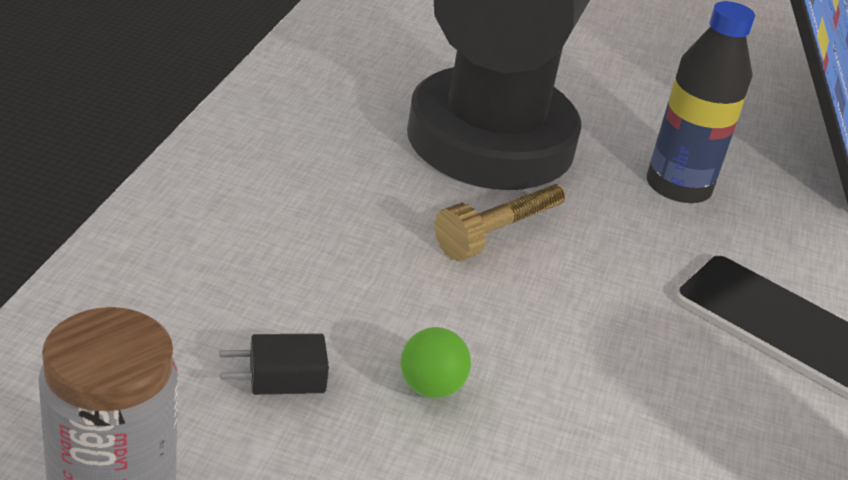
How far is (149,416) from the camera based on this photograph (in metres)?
0.58

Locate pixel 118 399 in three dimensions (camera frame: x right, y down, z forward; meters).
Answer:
(-0.141, 0.074, 0.567)

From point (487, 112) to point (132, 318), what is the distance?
397mm

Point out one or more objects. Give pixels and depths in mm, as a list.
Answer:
- ball (435, 362): 721 mm
- bottle (703, 107): 904 mm

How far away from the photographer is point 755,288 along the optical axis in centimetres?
86.6

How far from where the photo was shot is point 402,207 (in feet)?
2.95

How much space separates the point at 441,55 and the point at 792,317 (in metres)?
0.40

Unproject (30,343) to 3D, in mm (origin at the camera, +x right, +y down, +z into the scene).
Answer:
(-237, 62, 739)

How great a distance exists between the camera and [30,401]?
2.306 feet

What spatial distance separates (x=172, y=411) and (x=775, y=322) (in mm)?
435

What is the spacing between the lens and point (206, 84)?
233.7 centimetres

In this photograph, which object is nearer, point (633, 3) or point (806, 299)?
point (806, 299)

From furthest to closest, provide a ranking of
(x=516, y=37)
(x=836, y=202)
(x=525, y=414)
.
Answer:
(x=836, y=202) > (x=516, y=37) > (x=525, y=414)

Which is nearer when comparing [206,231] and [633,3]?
[206,231]

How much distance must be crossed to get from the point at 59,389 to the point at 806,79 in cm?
81.1

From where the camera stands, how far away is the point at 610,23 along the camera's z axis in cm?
118.3

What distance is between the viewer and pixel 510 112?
3.025 feet

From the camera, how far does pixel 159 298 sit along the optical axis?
78.7cm
